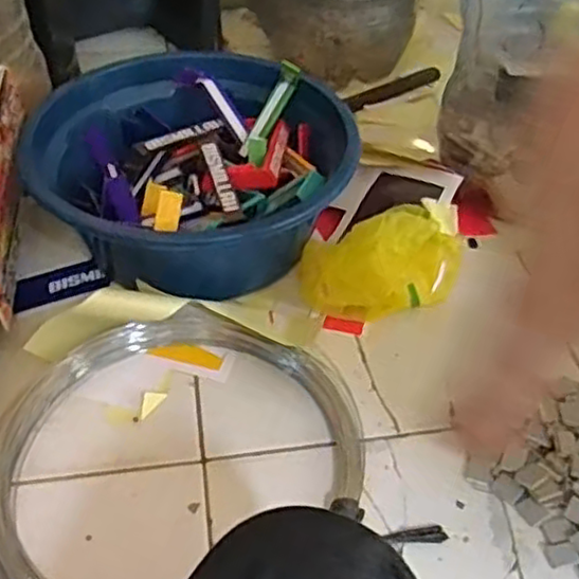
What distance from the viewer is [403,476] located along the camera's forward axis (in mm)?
657

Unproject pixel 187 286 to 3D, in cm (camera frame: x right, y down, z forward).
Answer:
(-11.1, -0.3, 79.5)

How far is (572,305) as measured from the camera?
0.310 meters

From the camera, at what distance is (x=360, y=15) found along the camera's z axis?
3.430 ft

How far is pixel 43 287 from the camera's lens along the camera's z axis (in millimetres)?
800

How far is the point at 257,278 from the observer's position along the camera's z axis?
80.6 cm

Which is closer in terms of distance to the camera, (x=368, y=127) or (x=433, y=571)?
(x=433, y=571)

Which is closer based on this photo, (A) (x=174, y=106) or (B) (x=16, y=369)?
(B) (x=16, y=369)

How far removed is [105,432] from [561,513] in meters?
0.419

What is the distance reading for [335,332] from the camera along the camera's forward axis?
2.511ft

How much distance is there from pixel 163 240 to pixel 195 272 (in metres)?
0.076

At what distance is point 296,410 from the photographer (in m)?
0.702

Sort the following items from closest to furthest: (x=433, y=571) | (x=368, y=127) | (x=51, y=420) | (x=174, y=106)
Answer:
(x=433, y=571) < (x=51, y=420) < (x=174, y=106) < (x=368, y=127)

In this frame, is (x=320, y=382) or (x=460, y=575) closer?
(x=460, y=575)

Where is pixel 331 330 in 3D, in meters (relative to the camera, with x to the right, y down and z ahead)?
(0.045, 0.044, 0.767)

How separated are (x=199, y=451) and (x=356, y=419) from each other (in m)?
0.151

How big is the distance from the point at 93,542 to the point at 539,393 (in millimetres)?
434

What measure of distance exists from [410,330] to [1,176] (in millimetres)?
443

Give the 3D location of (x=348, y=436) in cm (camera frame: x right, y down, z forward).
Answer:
(5.6, 13.8, 67.6)

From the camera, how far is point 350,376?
73.4 cm

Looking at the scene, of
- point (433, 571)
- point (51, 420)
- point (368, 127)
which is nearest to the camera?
point (433, 571)

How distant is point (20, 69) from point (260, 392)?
19.36 inches

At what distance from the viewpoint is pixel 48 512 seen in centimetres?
62.9
